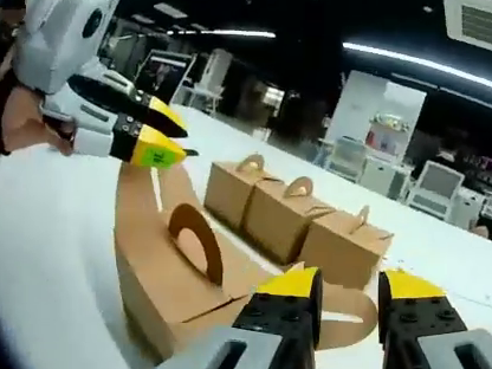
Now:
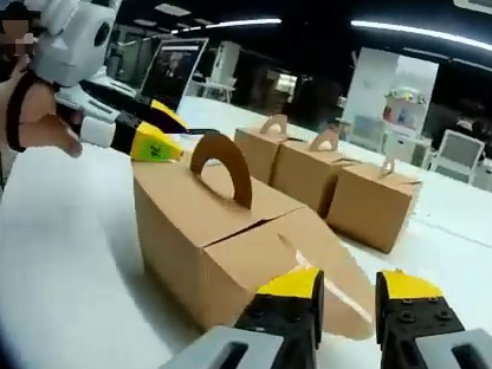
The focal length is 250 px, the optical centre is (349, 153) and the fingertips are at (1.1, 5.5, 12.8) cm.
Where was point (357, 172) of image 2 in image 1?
[329, 225]
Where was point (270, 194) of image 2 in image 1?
[240, 256]
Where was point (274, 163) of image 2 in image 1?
[248, 202]
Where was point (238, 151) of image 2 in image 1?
[207, 225]
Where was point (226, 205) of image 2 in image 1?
[200, 276]
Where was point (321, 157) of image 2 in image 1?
[294, 206]
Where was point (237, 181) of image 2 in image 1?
[209, 255]
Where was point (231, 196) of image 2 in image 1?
[204, 270]
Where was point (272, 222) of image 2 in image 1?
[240, 299]
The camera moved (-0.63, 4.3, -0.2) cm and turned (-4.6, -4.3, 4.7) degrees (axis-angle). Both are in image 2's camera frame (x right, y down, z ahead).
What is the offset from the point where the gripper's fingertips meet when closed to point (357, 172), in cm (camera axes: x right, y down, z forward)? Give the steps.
In image 1: (329, 225)
Lens distortion: too large to triangulate
Depth ≈ 31.1 cm
Right of the camera = (x − centre x) × depth / focal length = (357 − 349) × 31.1 / 250 = 1.0 cm
Down from the camera = (y − centre y) × depth / focal length = (172 − 153) × 31.1 / 250 = 2.4 cm
From the fingertips = (right, down, depth) − fingertips = (1.0, 2.4, 31.1) − (1.1, 5.5, 12.8) = (-0.1, -3.1, 18.3) cm
Is that point where the fingertips would close? no
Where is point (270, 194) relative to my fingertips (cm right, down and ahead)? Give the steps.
In image 1: (240, 256)
Lens distortion: too large to triangulate
Depth ≈ 17.3 cm
Right of the camera ≈ -5.7 cm
Down from the camera ≈ 3.0 cm
From the fingertips = (right, down, depth) − fingertips = (-5.7, 3.0, 17.3) − (1.1, 5.5, 12.8) = (-6.8, -2.5, 4.5) cm
Is that point where the fingertips would close? no
